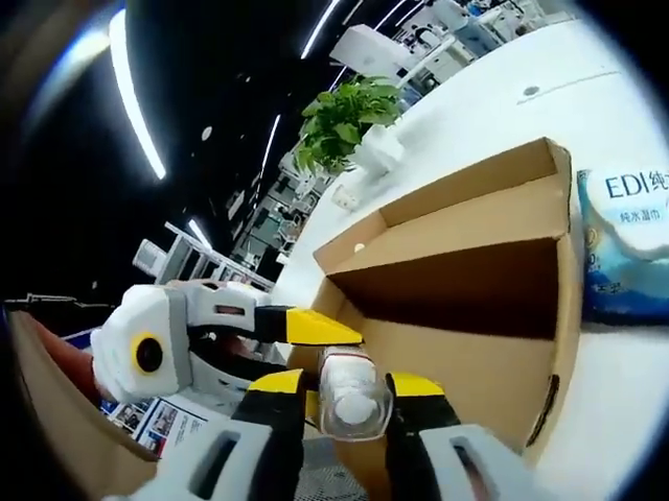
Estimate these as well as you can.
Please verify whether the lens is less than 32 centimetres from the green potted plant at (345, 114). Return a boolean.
False
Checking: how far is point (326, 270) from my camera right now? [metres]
Close to 0.318 metres.
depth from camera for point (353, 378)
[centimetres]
Depth: 9.0 centimetres.
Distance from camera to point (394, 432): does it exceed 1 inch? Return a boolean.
True
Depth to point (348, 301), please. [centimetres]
It's 32.7 centimetres away.
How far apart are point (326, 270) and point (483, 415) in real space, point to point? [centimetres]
I'd say 26.5 centimetres.
